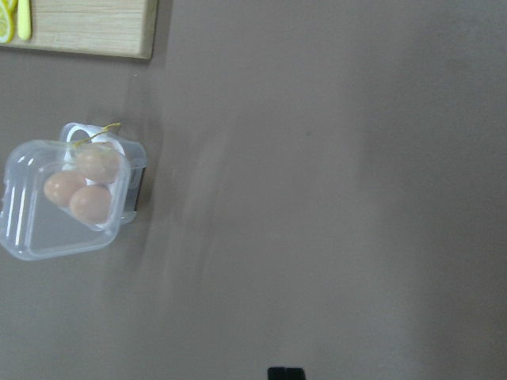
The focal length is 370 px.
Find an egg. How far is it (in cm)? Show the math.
Pixel: (90, 202)
Opposite edges: (87, 222), (93, 185)
Apparent size = sqrt((93 - 87)**2 + (222 - 185)**2) = 37 px
Real size ~ 3.4 cm
Distance = focal length * real size / apparent size = 370 * 3.4 / 37 = 34.0 cm
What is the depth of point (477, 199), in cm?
24.6
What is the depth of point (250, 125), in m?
0.330
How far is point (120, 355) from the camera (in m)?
0.448
